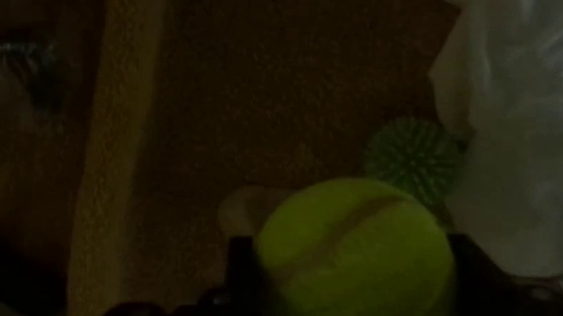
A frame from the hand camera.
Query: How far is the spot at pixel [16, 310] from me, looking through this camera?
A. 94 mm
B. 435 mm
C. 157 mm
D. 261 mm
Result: D. 261 mm
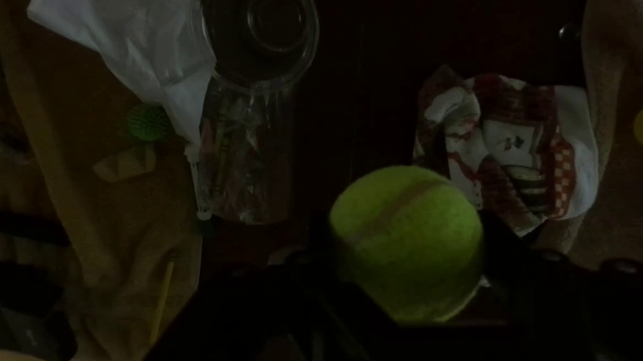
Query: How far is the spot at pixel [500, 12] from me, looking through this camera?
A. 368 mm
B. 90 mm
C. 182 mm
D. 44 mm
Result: A. 368 mm
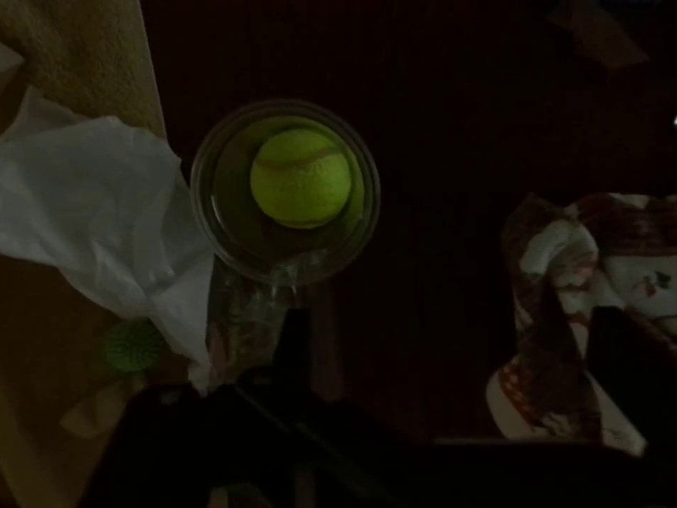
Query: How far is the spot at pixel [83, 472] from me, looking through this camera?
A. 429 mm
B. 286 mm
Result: A. 429 mm
